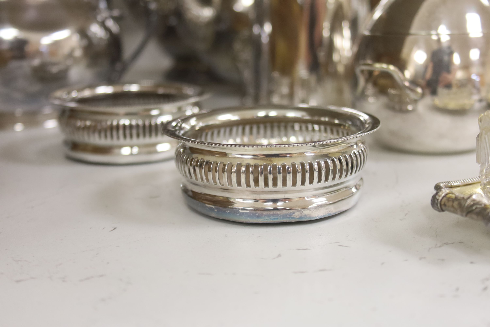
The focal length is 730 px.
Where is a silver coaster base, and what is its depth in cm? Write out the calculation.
Pixel: (274, 205)
Opposite edges: (190, 207), (358, 199)
Apparent span = √((358 − 190)² + (207 − 199)²) = 168 px
Real span ≈ 12.0 cm
Distance from the camera = focal length × real span ÷ apparent span = 730 × 12.0 ÷ 168 = 52.1 cm
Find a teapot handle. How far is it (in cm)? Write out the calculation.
Pixel: (396, 75)
Opposite edges: (360, 62), (423, 93)
Apparent span = √((423 − 360)² + (93 − 62)²) = 70 px
Real span ≈ 6.0 cm
Distance from the camera = focal length × real span ÷ apparent span = 730 × 6.0 ÷ 70 = 62.6 cm
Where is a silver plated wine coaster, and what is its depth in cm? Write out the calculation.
Pixel: (271, 162)
Opposite edges: (177, 164), (365, 159)
Apparent span = √((365 − 177)² + (164 − 159)²) = 188 px
Real span ≈ 13.6 cm
Distance from the camera = focal length × real span ÷ apparent span = 730 × 13.6 ÷ 188 = 52.8 cm
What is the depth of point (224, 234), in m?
0.52
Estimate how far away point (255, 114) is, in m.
0.64
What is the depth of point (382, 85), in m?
0.65
